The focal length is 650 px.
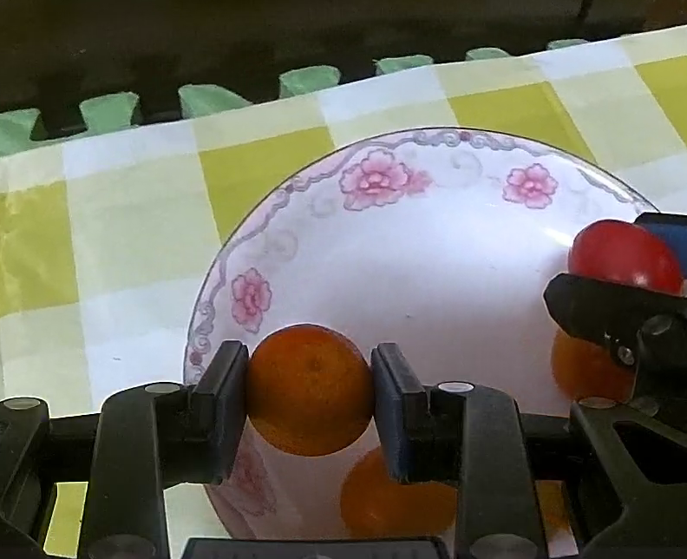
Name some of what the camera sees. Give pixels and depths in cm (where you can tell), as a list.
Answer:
- green foam mat (10, 133): 25.5 cm
- plate (406, 249): 23.5 cm
- orange (393, 496)

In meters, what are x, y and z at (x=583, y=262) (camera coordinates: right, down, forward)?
(0.067, -0.004, 0.172)

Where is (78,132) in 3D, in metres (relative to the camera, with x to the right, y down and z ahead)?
(-0.122, -0.066, 0.276)

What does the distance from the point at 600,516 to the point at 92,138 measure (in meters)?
0.246

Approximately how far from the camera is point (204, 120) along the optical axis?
0.270 m

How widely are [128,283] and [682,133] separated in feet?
0.872

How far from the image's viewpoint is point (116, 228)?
0.787 ft

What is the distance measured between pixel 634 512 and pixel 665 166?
25.4 cm

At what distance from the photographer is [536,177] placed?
0.775 ft

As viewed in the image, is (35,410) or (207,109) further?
(207,109)

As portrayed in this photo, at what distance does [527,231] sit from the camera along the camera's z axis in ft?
0.790

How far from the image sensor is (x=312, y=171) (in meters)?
0.220

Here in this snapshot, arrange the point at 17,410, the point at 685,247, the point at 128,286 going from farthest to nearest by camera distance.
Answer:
the point at 128,286 > the point at 685,247 > the point at 17,410

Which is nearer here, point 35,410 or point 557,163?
point 35,410

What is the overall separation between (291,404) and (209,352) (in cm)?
5.5

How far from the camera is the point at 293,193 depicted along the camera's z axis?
0.217 meters

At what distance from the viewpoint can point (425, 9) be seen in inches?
11.02

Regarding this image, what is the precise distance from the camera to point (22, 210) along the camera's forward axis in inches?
9.37
